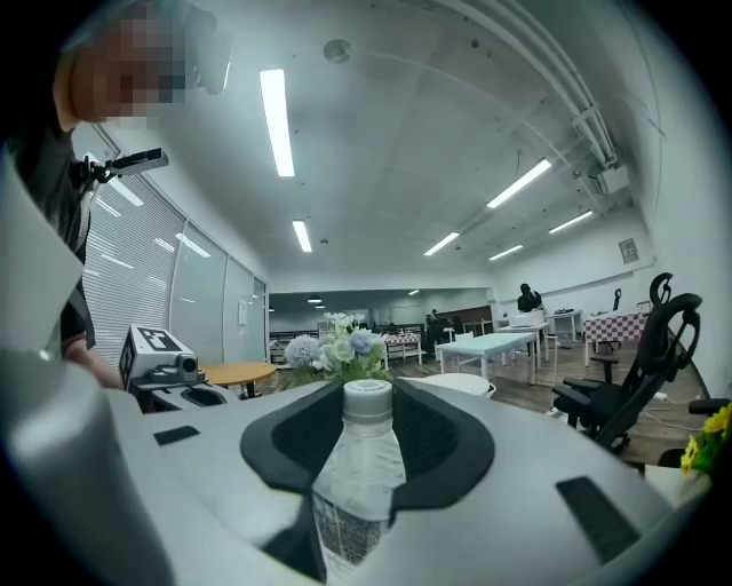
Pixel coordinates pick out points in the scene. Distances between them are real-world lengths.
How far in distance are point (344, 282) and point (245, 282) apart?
2.768 m

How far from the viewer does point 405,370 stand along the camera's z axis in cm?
383.8

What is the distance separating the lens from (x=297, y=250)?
17.191 ft

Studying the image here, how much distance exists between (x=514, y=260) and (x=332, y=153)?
6.459 m

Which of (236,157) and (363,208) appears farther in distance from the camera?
(363,208)

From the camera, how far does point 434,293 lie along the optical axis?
235.83 inches

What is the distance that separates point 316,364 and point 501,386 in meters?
3.008

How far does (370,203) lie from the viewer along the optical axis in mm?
3603

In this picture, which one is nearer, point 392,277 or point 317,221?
point 317,221

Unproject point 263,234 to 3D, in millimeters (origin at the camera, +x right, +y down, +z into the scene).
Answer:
(-2825, -1654, 4175)

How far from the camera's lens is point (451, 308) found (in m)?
5.955

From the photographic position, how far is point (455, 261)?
6.019m

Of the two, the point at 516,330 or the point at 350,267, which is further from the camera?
the point at 350,267

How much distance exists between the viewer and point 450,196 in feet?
10.947

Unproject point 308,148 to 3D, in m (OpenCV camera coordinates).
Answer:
(-0.917, -2.278, 2.142)

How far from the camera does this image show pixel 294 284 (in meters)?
4.901

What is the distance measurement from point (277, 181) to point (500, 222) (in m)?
5.535

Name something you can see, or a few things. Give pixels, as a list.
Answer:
- clear water bottle [363, 457]
